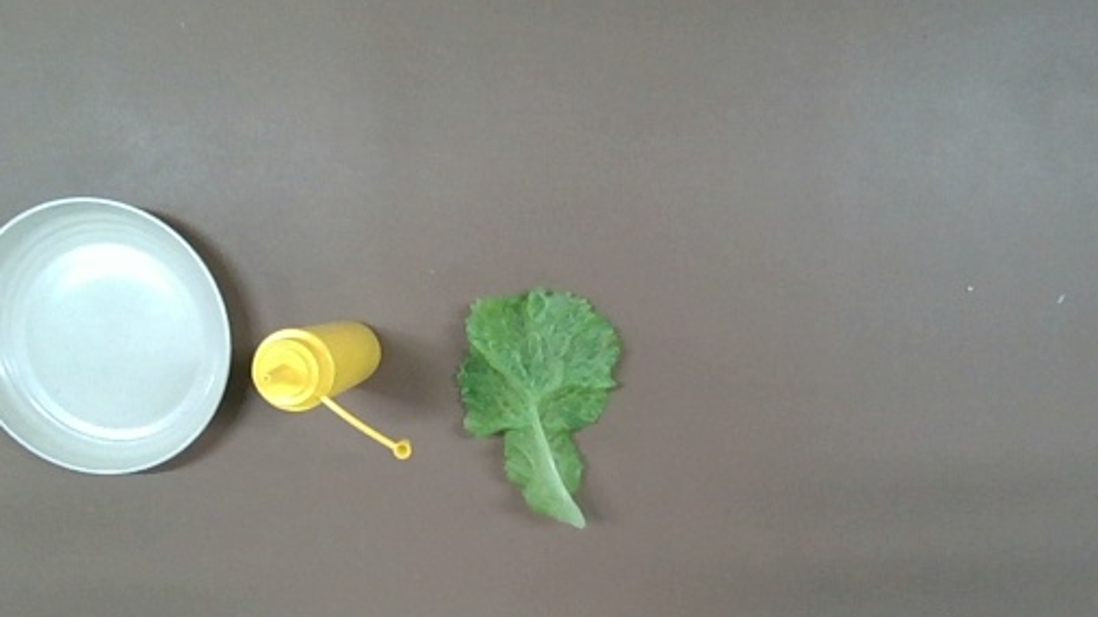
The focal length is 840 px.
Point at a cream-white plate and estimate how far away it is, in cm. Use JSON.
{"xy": [94, 312], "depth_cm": 61.6}
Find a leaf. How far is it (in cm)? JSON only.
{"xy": [536, 377], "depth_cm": 59.3}
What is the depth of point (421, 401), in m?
0.62
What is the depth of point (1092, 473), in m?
0.61
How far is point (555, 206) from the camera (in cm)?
59.6
